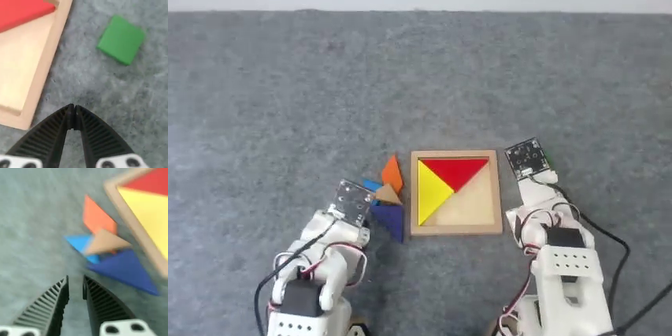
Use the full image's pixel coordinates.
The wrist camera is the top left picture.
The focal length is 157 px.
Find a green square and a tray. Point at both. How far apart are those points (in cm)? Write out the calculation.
Green square: at (121, 39), depth ≈ 14.8 cm
Tray: at (45, 67), depth ≈ 13.7 cm
Offset in the image plane ≈ 7.3 cm
Depth offset = 14.8 − 13.7 = 1.1 cm
Straight-line distance = √(offset in the image plane² + depth offset²) = √(7.3² + 1.1²) = 7.4 cm
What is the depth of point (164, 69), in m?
0.166
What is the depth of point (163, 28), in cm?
16.8
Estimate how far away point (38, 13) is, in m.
0.137
